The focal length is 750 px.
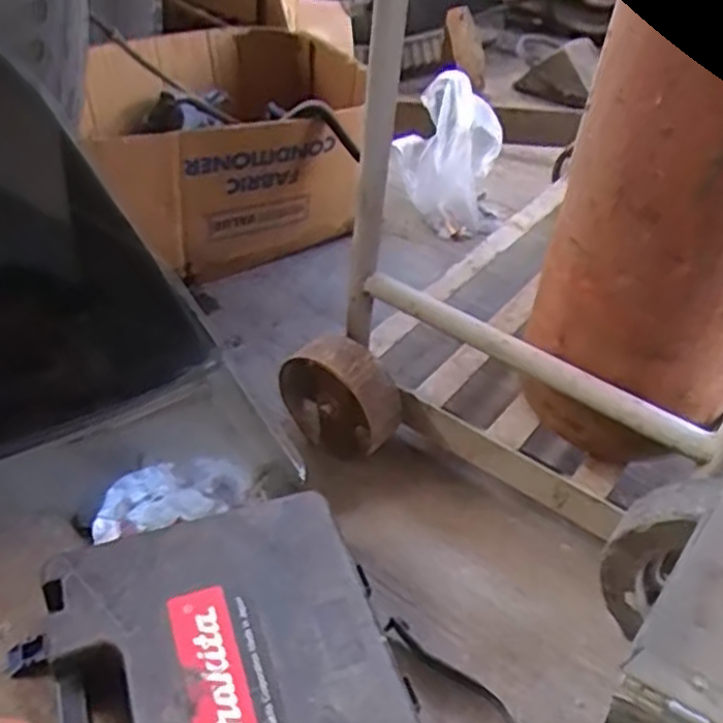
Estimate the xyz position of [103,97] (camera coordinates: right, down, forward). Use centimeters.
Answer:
(-38.7, -39.6, 112.7)

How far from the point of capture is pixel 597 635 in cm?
72.3

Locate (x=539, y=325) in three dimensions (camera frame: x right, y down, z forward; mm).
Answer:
(174, -35, 733)

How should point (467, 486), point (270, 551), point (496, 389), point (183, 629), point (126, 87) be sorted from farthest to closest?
point (126, 87)
point (496, 389)
point (467, 486)
point (270, 551)
point (183, 629)

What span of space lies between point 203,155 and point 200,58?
0.331m

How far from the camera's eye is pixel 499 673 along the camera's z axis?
2.272ft

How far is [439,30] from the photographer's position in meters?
1.441

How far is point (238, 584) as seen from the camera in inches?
25.47

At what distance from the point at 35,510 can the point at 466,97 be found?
80.2 cm

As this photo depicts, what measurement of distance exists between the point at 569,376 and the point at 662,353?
0.268 ft

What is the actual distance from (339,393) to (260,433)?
0.372ft

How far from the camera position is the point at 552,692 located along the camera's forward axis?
0.682 m

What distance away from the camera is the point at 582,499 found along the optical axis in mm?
740

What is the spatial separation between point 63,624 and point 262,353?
0.410 m

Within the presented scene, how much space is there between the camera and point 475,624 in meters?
0.732

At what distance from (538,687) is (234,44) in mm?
965

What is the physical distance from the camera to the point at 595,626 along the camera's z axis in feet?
2.394

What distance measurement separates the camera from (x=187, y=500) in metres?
0.783

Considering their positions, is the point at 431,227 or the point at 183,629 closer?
the point at 183,629

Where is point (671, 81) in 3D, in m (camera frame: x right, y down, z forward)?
(0.213, -0.192, 0.515)

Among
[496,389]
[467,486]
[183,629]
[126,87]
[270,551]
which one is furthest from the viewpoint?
[126,87]

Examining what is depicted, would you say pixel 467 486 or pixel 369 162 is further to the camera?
pixel 467 486

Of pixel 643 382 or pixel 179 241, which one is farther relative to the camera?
pixel 179 241
